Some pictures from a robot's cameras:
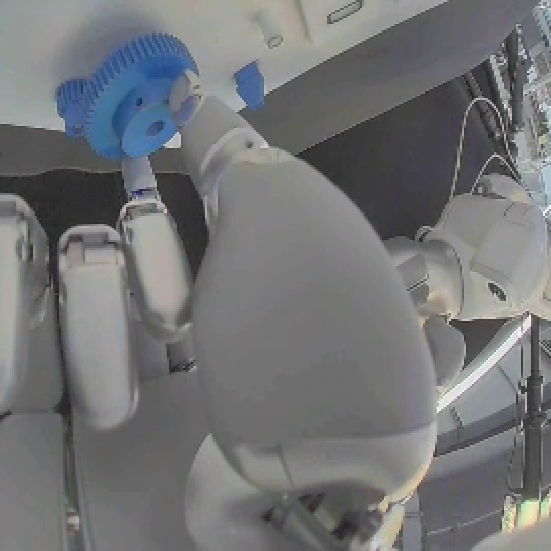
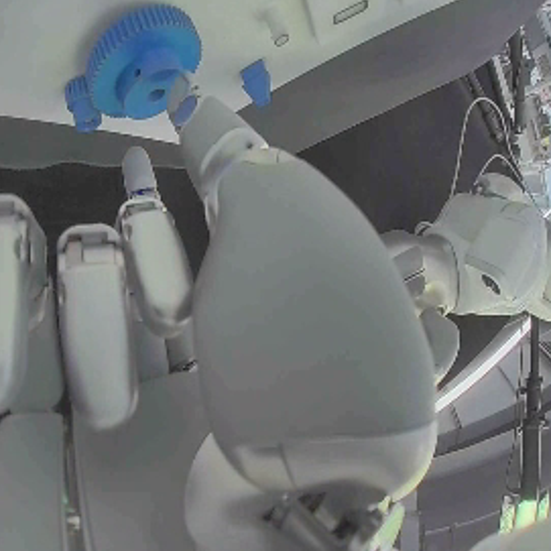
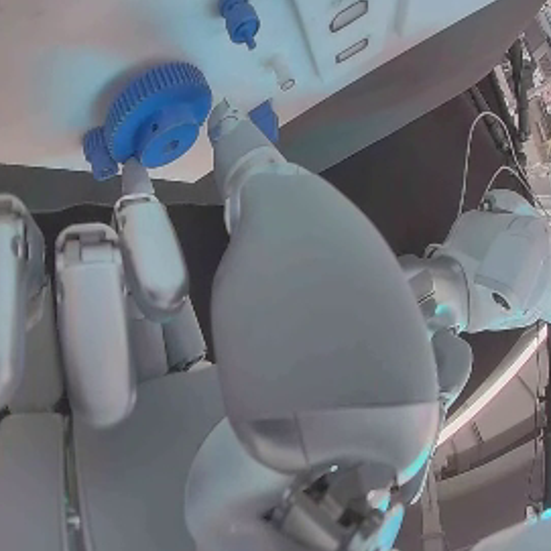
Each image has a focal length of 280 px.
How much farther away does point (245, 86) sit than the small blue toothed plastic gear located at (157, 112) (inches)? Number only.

1.9

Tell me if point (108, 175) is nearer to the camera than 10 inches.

yep

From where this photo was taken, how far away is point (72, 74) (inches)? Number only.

3.1

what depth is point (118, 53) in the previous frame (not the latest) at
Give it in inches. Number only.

3.4

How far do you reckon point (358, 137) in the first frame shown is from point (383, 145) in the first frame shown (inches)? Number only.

2.4

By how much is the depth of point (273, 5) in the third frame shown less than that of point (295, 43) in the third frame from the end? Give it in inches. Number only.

2.6

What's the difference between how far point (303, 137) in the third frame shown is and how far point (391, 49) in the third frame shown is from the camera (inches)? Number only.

5.3

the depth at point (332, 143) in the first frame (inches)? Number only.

25.1

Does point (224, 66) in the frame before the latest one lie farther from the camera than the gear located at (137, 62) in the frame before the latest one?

yep

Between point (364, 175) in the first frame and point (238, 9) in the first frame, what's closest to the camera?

point (238, 9) in the first frame

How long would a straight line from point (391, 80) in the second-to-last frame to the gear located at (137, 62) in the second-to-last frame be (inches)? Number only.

14.8

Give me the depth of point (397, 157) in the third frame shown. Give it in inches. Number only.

24.2

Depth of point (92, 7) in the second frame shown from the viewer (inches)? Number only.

2.7

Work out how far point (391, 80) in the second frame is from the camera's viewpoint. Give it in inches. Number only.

13.6

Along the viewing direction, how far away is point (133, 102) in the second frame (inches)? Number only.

4.1

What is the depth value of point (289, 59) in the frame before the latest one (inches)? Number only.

7.5

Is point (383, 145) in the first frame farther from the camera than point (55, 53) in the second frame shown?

yep

